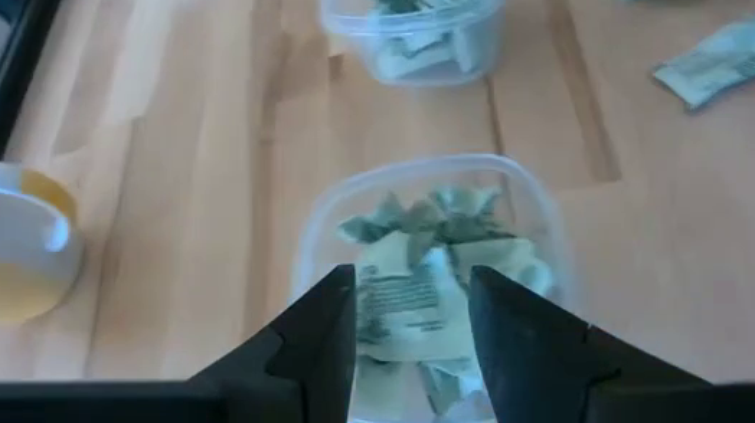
Guess how far the pale green sachet at 744,49 is from the lens. Tell me briefly.
Depth: 17.7 cm.
Do the fingers need to come up or go down in the wrist cam's view to aim at the pale green sachet at 744,49? Tell me briefly.
Shift up.
Which way to the pale green sachet at 744,49 from the tool tip, left or right? Tell me briefly.
Pretty sure it's right.
